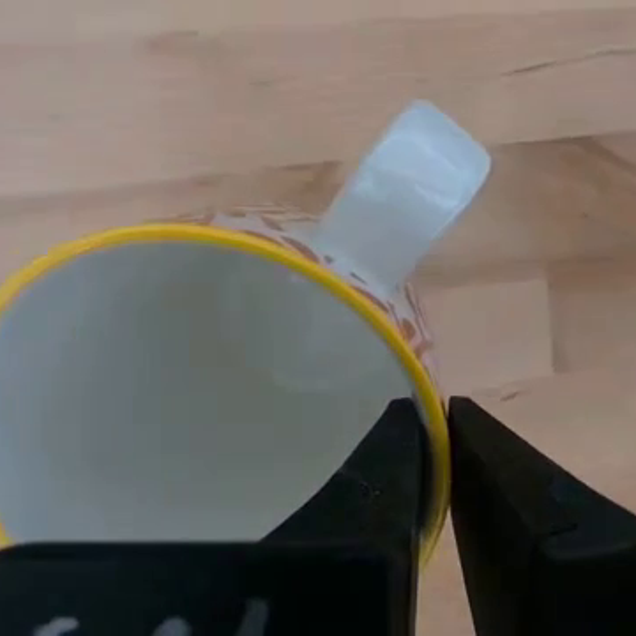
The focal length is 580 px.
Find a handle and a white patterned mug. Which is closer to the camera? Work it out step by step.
Handle: at (412, 186), depth ≈ 9.5 cm
White patterned mug: at (193, 355), depth ≈ 12.3 cm
Compare the depths: 9.5 < 12.3
Closer: handle
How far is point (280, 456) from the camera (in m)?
0.128
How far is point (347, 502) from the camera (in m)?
0.066
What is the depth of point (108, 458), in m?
0.115
